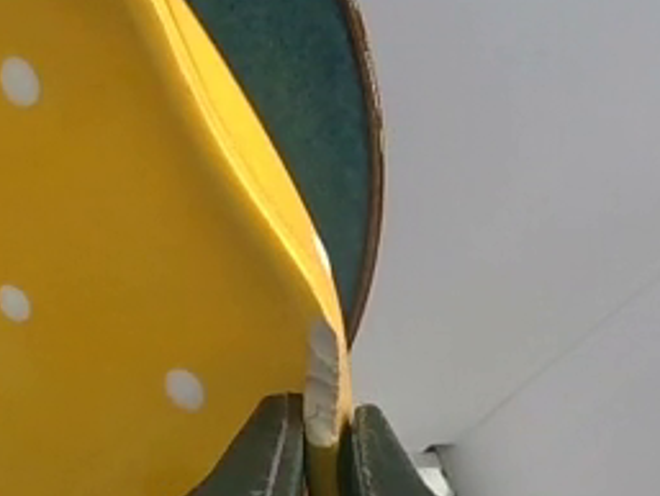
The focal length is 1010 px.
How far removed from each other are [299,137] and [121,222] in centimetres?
6.8

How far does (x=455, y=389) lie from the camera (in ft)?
3.146

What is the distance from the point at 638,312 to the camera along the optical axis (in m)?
0.928

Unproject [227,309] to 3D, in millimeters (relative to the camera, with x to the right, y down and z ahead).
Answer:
(-16, 10, 156)

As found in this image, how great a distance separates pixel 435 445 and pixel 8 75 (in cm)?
93.6

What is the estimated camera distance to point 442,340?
0.873m

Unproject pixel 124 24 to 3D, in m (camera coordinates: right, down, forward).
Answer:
(-0.030, -0.032, 0.148)

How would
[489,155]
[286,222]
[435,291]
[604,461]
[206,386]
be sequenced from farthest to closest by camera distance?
1. [604,461]
2. [435,291]
3. [489,155]
4. [206,386]
5. [286,222]

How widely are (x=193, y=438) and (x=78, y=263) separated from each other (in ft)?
0.116

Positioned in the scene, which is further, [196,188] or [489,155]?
[489,155]

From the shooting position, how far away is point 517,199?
29.29 inches

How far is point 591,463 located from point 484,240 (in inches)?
11.61

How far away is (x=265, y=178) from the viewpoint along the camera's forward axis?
141mm

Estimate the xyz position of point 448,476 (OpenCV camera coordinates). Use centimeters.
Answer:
(12.5, 24.2, 105.4)

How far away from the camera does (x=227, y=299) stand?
15.6 centimetres

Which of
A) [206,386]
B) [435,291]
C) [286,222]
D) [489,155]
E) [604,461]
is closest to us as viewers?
[286,222]

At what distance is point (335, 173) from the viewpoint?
0.722 ft

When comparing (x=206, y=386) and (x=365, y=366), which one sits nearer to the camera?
(x=206, y=386)

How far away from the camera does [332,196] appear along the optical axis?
0.221 metres

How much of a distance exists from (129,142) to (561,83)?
1.772ft

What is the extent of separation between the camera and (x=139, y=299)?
0.539 feet

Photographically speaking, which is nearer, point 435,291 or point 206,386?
point 206,386

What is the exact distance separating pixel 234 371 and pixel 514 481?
884mm
